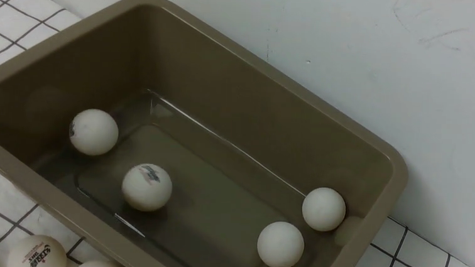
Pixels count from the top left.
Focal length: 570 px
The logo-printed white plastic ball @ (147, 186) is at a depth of 19 in.
